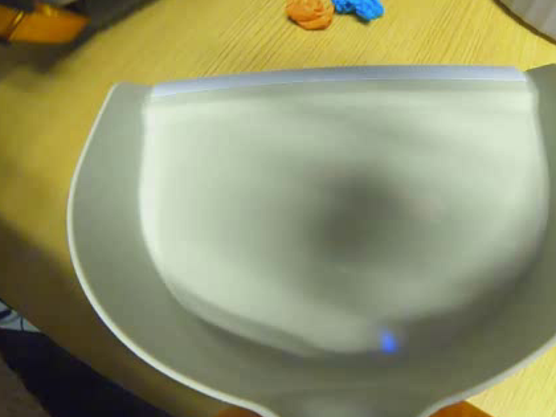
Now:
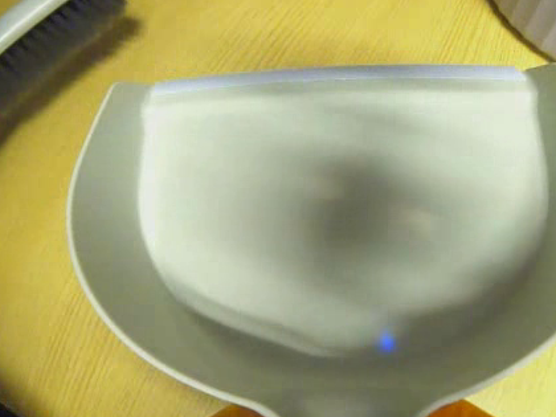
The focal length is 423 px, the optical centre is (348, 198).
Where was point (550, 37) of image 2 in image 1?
[531, 11]
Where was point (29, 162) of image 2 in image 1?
[75, 98]
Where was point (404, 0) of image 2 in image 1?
out of view
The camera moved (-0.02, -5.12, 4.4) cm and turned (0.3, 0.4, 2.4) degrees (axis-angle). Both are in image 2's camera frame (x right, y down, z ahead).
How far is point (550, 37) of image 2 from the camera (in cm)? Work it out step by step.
Match in image 1: (531, 11)
Lens distortion: too large to triangulate
Depth by eye ~ 25.7 cm
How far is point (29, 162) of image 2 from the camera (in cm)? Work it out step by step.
Match in image 1: (75, 98)
Lens distortion: too large to triangulate
Depth by eye ~ 23.6 cm
